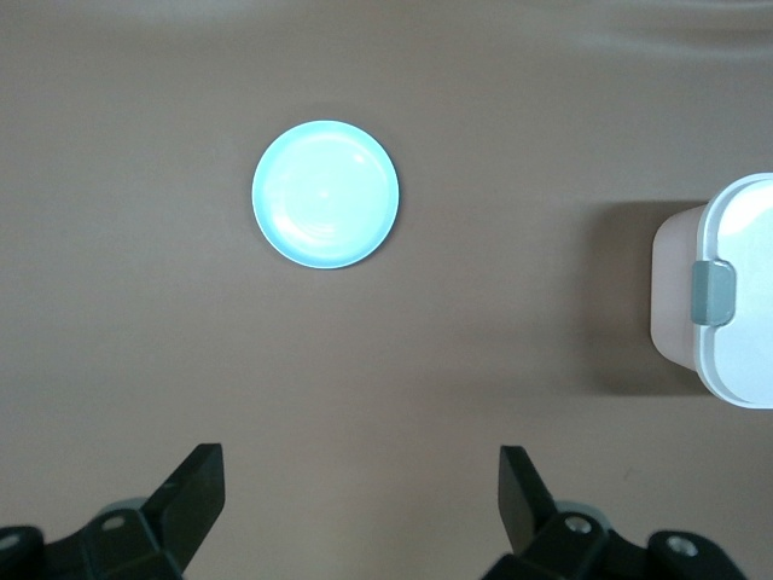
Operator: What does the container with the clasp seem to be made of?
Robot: Probably plastic
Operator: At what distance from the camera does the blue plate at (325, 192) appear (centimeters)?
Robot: approximately 60.5 cm
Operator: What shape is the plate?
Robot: The plate is round.
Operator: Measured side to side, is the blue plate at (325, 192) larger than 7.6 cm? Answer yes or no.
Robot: yes
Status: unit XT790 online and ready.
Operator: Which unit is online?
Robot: Unit XT790
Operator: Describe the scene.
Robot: A light blue round plate and a pale lidded container with a grey clasp sit on a plain greyish-brown surface. The container is partly cut off at the right edge. Two black gripper fingers reach in from the bottom corners.
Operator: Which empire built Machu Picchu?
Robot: Machu Picchu was built by the Inca Empire.
